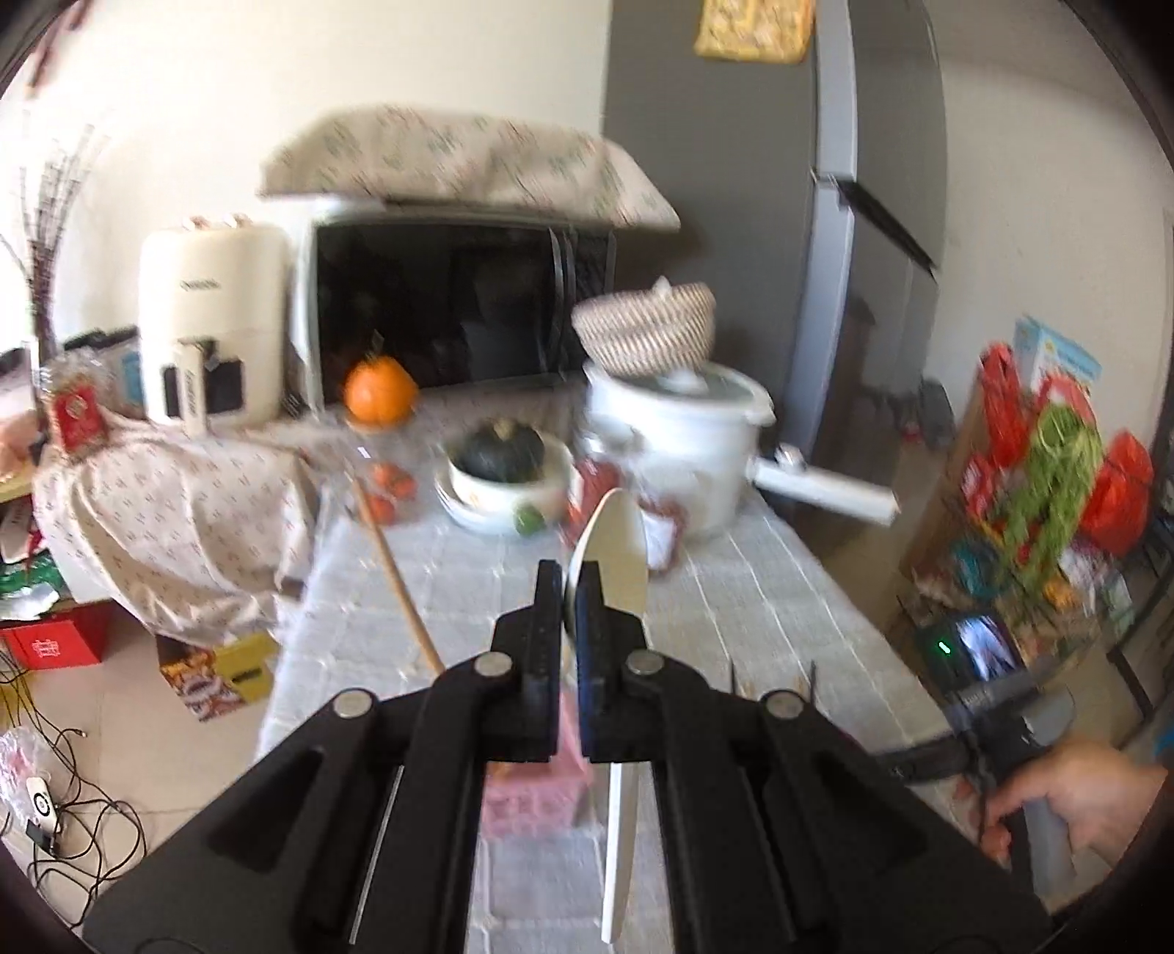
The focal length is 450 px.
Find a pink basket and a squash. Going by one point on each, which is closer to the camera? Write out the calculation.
Pink basket: pixel (527, 800), depth ≈ 18.7 cm
Squash: pixel (503, 452), depth ≈ 51.0 cm
Depths: 18.7 < 51.0
Closer: pink basket
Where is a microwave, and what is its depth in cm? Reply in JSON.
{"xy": [467, 296], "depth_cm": 56.5}
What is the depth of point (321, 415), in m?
0.56
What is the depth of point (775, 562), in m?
0.50
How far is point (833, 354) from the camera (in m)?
0.56
